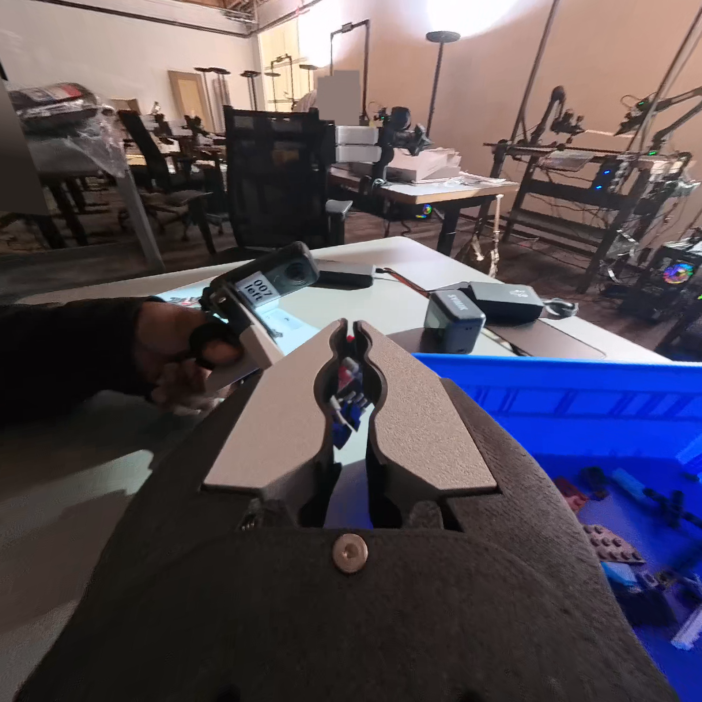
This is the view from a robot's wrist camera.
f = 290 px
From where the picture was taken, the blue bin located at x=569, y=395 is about 0.23 m away.
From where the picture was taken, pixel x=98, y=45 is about 4.69 m away.
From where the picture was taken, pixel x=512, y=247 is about 3.33 m away.
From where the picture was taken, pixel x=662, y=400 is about 0.24 m away.
